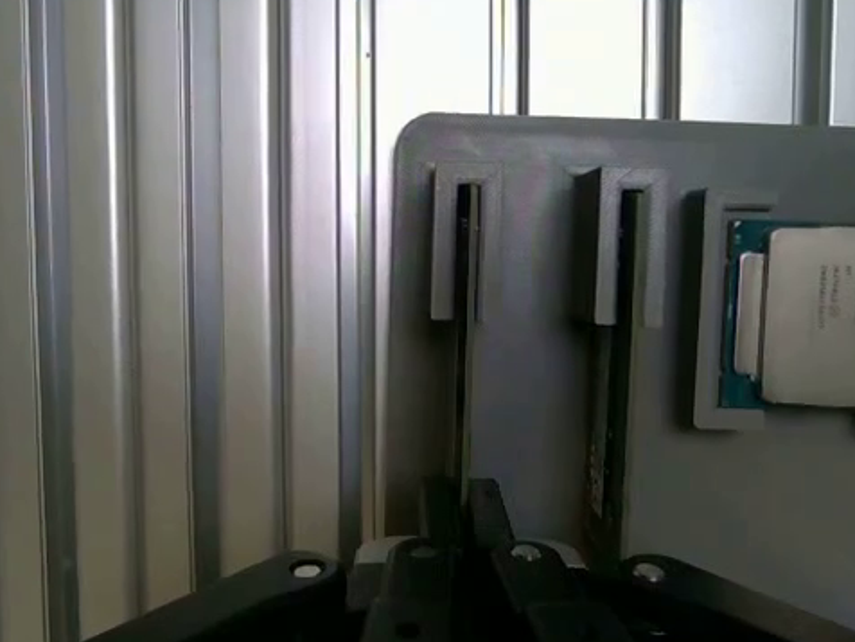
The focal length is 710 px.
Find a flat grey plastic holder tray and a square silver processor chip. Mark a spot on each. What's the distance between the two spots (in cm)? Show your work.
Flat grey plastic holder tray: at (537, 400), depth ≈ 17.9 cm
Square silver processor chip: at (843, 313), depth ≈ 16.4 cm
Offset in the image plane ≈ 7.2 cm
Depth offset = 17.9 - 16.4 = 1.5 cm
Straight-line distance = √(offset in the image plane² + depth offset²) = √(7.2² + 1.5²) = 7.4 cm
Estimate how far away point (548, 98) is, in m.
0.182
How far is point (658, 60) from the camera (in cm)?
18.4
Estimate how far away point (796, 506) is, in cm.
18.1
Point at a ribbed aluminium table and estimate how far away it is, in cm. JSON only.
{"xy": [99, 310], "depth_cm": 18.4}
